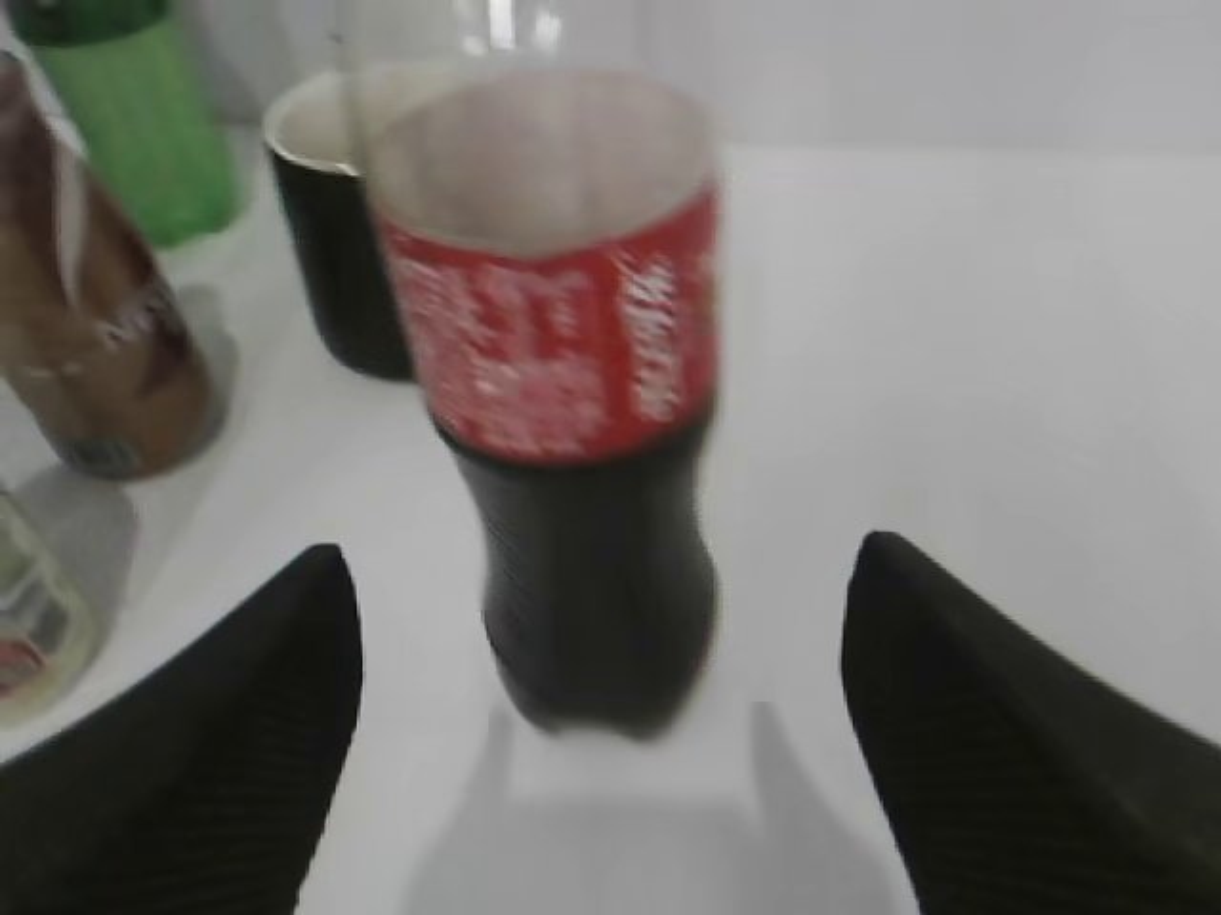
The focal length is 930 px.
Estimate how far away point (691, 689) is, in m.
0.251
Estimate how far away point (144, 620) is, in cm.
27.7
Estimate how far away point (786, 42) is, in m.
0.434
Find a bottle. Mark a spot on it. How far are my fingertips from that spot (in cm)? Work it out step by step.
Where the fingertips would meet: pixel (605, 619), depth ~ 12.1 cm
Bottle: pixel (607, 325), depth ~ 14.0 cm
Forward = object depth - fingertip depth = 14.0 - 12.1 = 1.9 cm
Right of the fingertips ~ 0.0 cm
Down from the fingertips ~ -4.0 cm
Straight-line distance = sqrt(forward**2 + right**2 + down**2) = sqrt(1.9**2 + 0.0**2 + (-4.0)**2) = 4.4 cm
